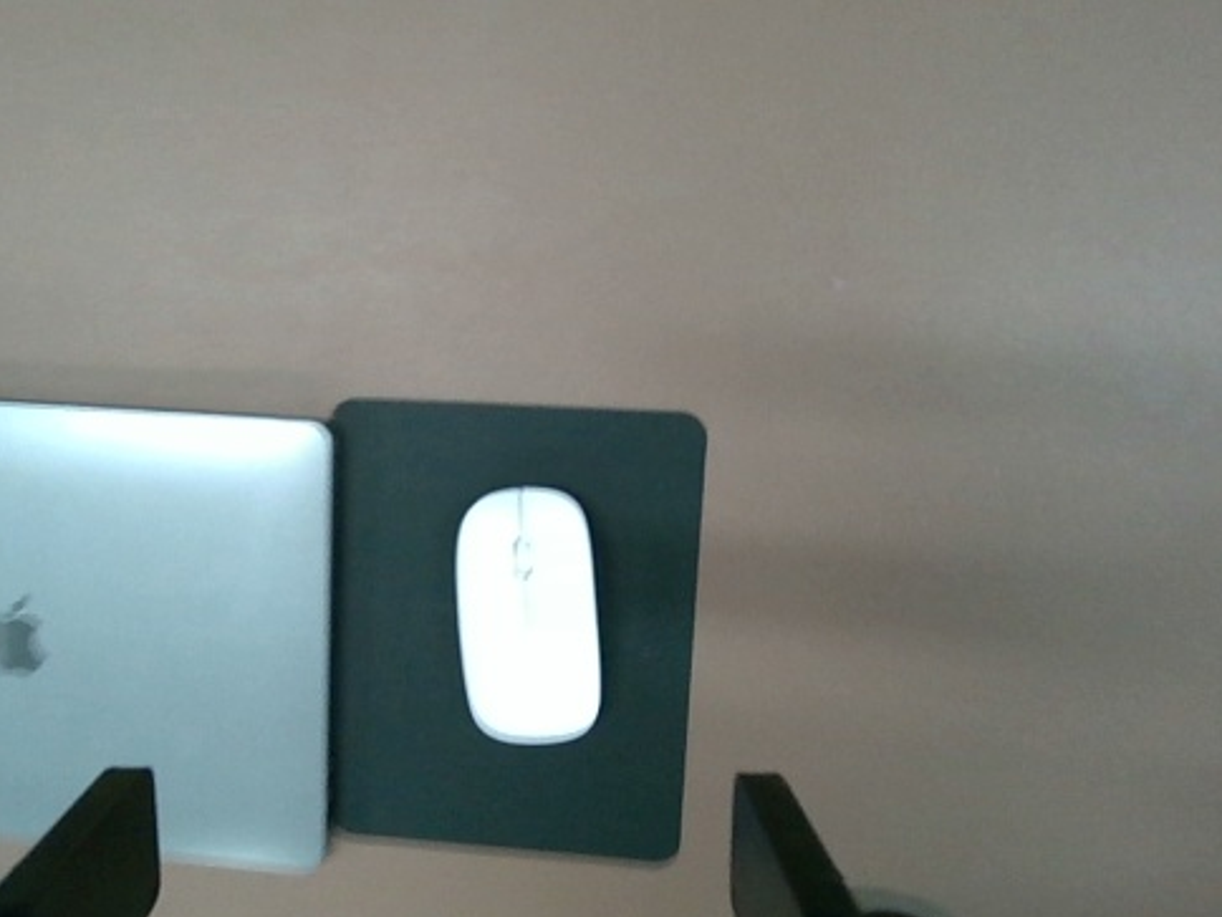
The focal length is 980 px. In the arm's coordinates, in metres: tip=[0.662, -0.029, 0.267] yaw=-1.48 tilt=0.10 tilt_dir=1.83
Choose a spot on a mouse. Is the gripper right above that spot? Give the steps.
Mouse: at (528, 617)
Spot straight below the gripper: (542, 538)
Error right in the picture ≈ -0.006 m
Error up in the picture ≈ -0.034 m
Picture right, in the arm's axes = (cos(yaw), sin(yaw)) = (cos(-1.48), sin(-1.48)) = (0.091, -0.996)
Picture up, in the arm's axes = (-sin(yaw), cos(yaw)) = (0.996, 0.091)
Move = error right · picture right + error up · picture up = -0.006 · (0.091, -0.996) + (-0.034) · (0.996, 0.091) = (-0.034, 0.003) m
Goal = tip + move = (0.662, -0.029) + (-0.034, 0.003) = (0.628, -0.026) m
Length of the move = √((-0.034)² + 0.003²) = 0.034 m
Lined up (within 0.02 m)? 0.034 ≥ 0.02, so no
